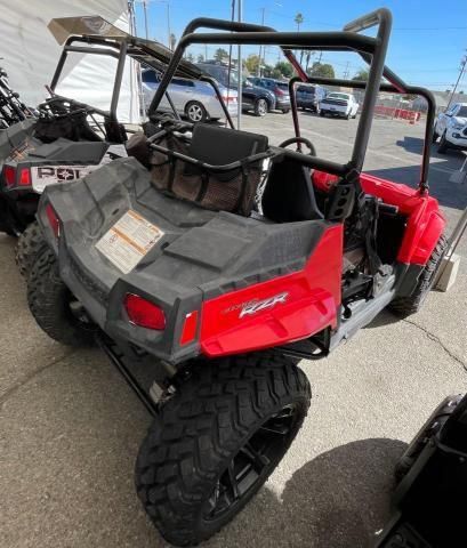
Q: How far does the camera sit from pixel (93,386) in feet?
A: About 11.6 feet
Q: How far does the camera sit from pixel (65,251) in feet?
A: About 8.4 feet
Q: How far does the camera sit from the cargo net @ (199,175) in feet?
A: About 8.6 feet
